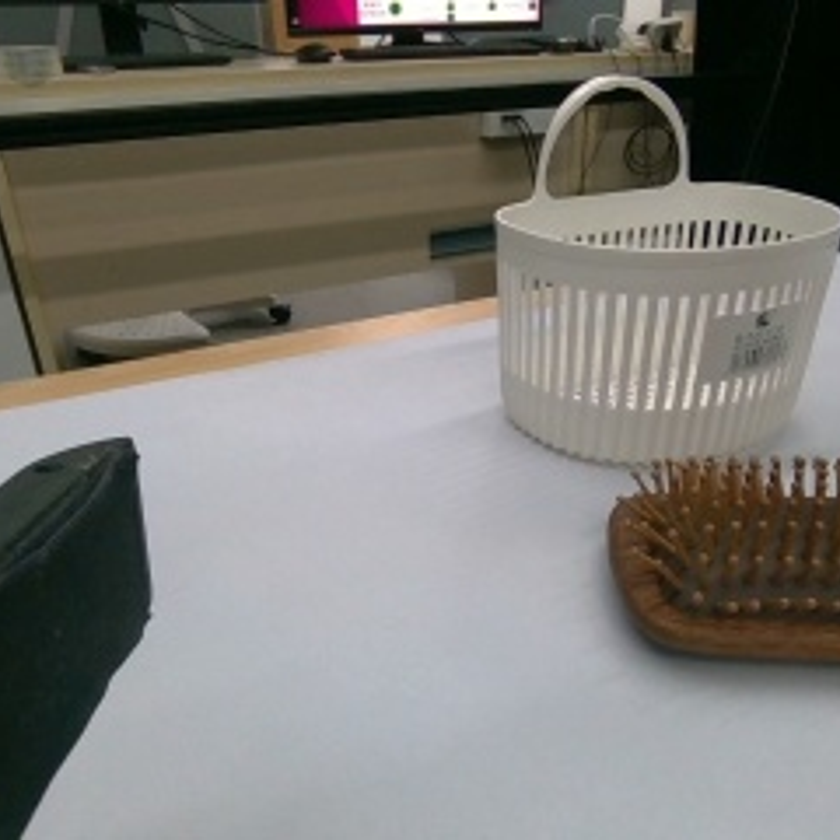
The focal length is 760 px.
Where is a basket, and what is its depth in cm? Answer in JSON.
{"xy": [666, 278], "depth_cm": 29.1}
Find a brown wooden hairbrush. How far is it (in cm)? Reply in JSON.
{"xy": [733, 533], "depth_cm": 25.1}
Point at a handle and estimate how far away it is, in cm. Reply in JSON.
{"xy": [610, 82], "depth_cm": 35.8}
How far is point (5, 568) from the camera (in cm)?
6.3
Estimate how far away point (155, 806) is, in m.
0.196
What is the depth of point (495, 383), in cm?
42.6
